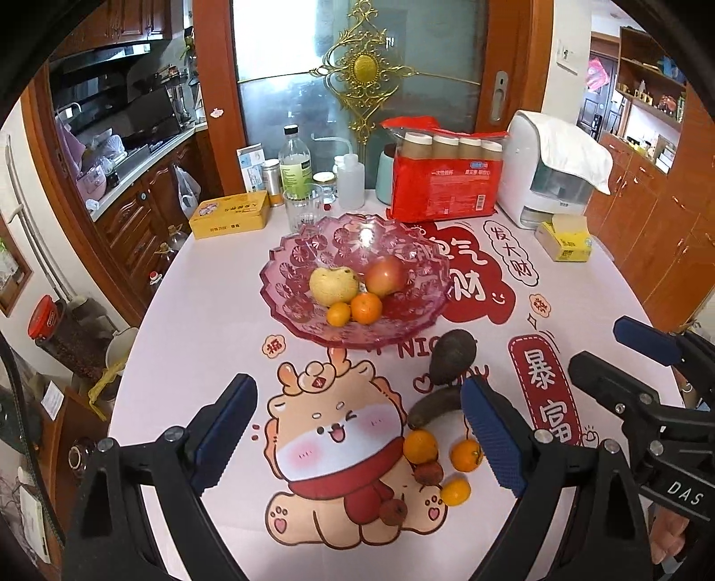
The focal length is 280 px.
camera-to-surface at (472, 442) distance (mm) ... 264
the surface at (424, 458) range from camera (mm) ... 259
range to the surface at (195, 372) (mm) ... 349
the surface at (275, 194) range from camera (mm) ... 612
